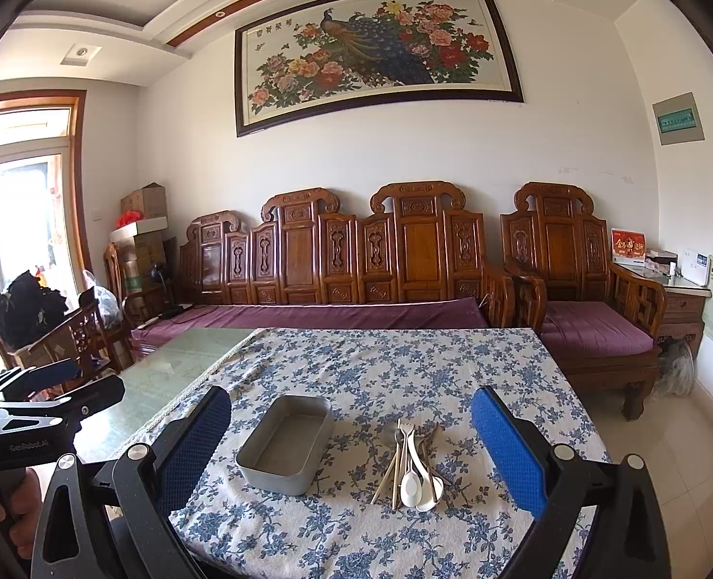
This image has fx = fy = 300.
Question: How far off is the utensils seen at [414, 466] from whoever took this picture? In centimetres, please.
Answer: 40.9 cm

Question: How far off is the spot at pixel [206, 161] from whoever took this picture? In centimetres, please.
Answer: 182.1 cm

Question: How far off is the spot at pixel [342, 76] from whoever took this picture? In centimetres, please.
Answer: 144.6 cm

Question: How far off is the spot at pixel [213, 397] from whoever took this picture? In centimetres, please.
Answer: 9.9 cm

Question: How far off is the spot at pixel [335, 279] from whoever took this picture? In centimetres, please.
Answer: 168.0 cm

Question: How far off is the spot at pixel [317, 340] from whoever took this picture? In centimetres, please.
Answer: 94.7 cm

